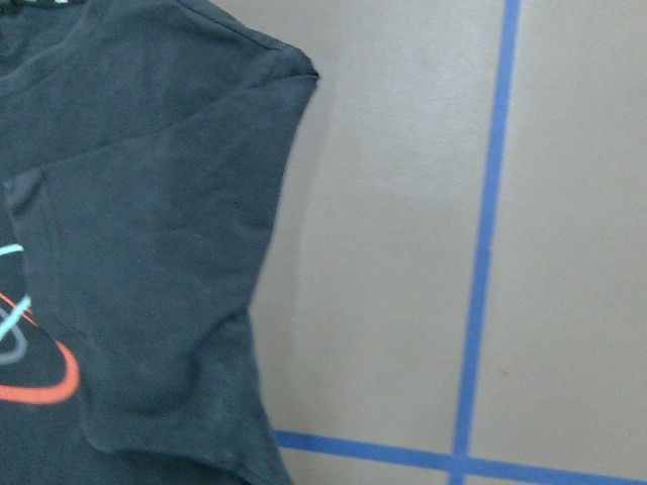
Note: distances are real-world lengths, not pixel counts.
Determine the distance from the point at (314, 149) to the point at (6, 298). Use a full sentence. As the crow flies, the point at (314, 149) to the point at (6, 298) is 217 millimeters.
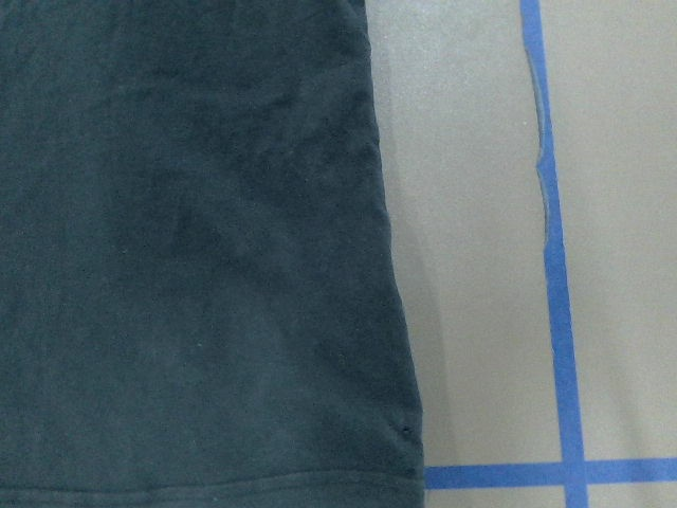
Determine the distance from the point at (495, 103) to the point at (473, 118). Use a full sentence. As the crow flies, the point at (495, 103) to the point at (473, 118) is 13 millimeters.
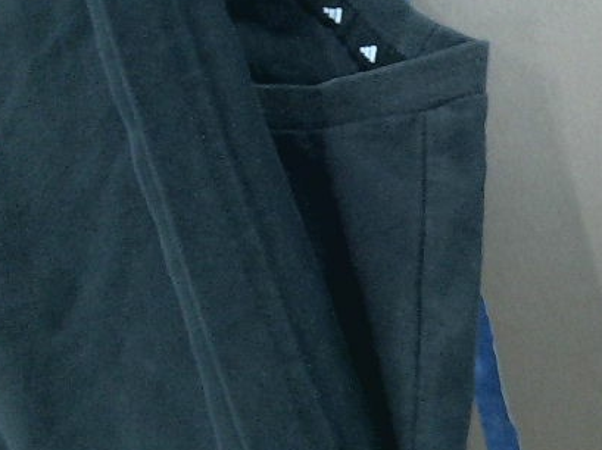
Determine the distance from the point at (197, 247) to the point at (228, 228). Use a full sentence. As the crow flies, the point at (197, 247) to the point at (228, 228) is 8 millimeters.
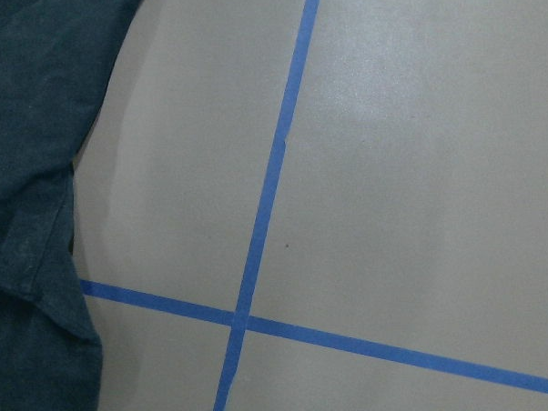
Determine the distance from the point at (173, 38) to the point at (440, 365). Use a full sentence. As the crow flies, the point at (173, 38) to the point at (440, 365) is 302 millimeters.
